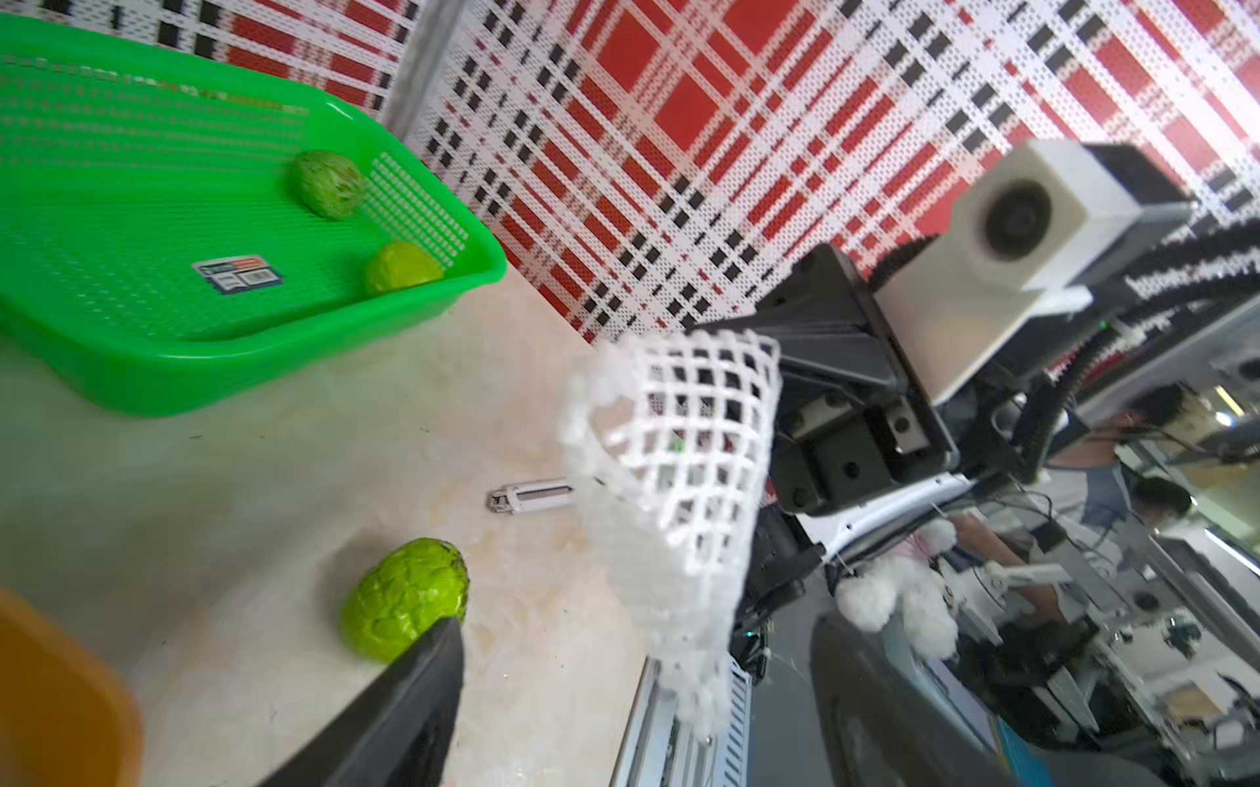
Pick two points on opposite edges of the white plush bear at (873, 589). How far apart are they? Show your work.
True size ≈ 18.6 cm
Endpoints: (835, 591), (943, 588)
Apparent size = sqrt((943 - 835)^2 + (591 - 588)^2) = 108 px
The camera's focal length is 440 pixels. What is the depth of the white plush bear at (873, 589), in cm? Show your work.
Depth = focal length * true size / apparent size = 440 * 18.6 / 108 = 75.8 cm
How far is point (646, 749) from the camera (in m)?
0.359
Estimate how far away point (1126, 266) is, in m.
0.127
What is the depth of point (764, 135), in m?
0.612
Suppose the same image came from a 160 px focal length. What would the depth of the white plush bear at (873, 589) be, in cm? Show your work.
Depth = focal length * true size / apparent size = 160 * 18.6 / 108 = 27.6 cm
